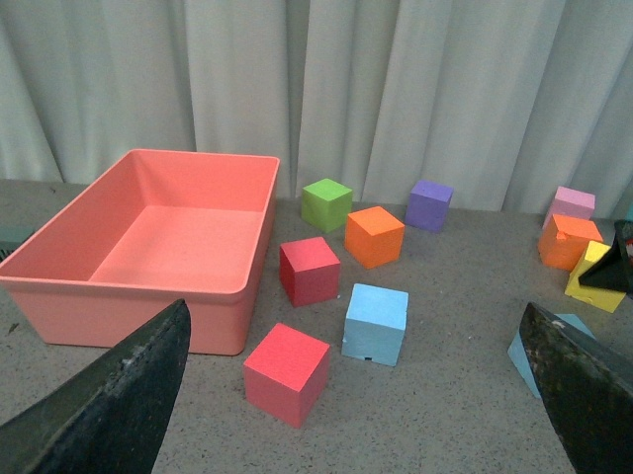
Prompt: In the real world, how wide is the red cube seen at (287, 367) (millimetres)? Tell me briefly.
Response: About 78 millimeters, judging by the image.

Prompt: From the yellow foam cube seen at (600, 298), how far is the salmon plastic bin seen at (172, 226) (millimetres)? Tell me briefly.
Response: Roughly 638 millimeters.

